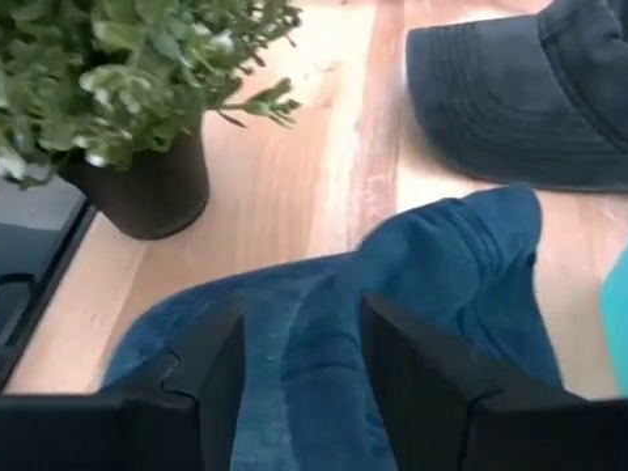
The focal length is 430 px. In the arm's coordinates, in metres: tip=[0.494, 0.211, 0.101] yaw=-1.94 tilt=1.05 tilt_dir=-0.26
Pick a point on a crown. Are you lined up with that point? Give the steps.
Crown: at (620, 81)
Spot straight below the gripper: (313, 367)
Offset right in the picture ≈ 0.164 m
Offset up in the picture ≈ 0.141 m
Picture right, in the arm's axes = (cos(yaw), sin(yaw)) = (cos(-1.94), sin(-1.94)) = (-0.361, -0.933)
Picture up, in the arm's axes = (-sin(yaw), cos(yaw)) = (0.933, -0.361)
Move = offset right * picture right + offset up * picture up = 0.164 * (-0.361, -0.933) + 0.141 * (0.933, -0.361) = (0.072, -0.204) m
Target = tip + move = (0.494, 0.211) + (0.072, -0.204) = (0.566, 0.007) m
Distance to move = sqrt(0.072^2 + (-0.204)^2) = 0.216 m
Lined up (within 0.02 m)? 0.216 >= 0.02, so no
